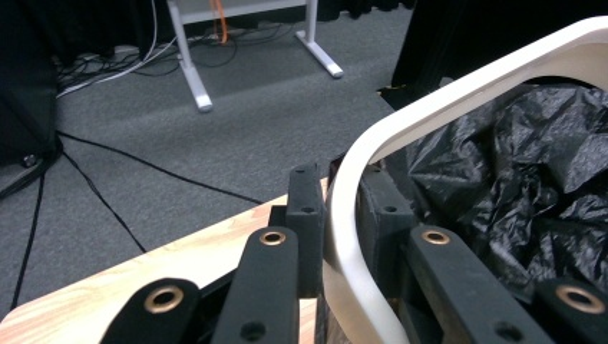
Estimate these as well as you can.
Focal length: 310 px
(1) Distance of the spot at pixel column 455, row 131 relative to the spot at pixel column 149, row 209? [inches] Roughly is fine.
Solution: Around 47 in, point to point.
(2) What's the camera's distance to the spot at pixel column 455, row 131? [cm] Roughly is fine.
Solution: The camera is 19 cm from the spot at pixel column 455, row 131.
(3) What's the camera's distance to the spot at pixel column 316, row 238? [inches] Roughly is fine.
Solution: It's 3 in away.
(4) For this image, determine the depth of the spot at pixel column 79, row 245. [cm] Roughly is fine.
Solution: 106 cm, roughly.
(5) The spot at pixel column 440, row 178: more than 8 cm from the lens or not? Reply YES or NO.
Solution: YES.
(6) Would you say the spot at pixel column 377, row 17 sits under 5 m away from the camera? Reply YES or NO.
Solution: YES.
